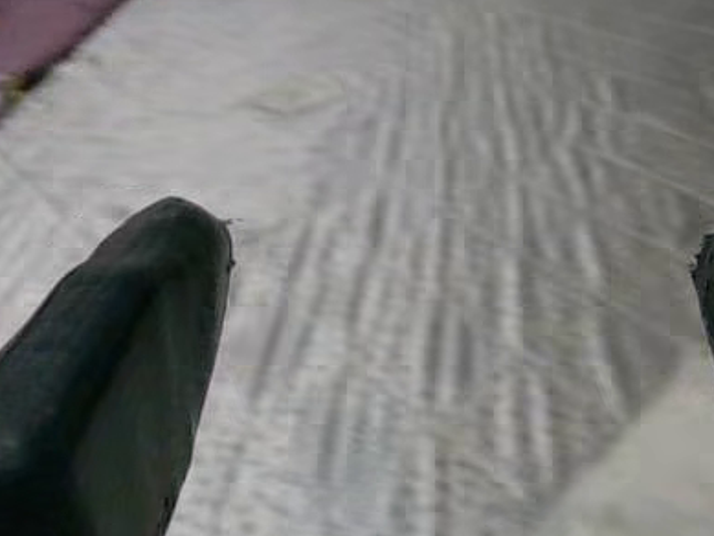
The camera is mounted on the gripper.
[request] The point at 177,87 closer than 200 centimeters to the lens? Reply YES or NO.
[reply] YES.
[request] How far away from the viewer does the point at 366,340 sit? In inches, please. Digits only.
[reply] 24.5
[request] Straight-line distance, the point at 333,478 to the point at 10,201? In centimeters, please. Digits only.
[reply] 55.8
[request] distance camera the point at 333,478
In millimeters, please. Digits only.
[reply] 528
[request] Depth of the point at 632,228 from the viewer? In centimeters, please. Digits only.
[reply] 68.5
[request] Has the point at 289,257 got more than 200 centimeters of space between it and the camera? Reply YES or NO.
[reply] NO.
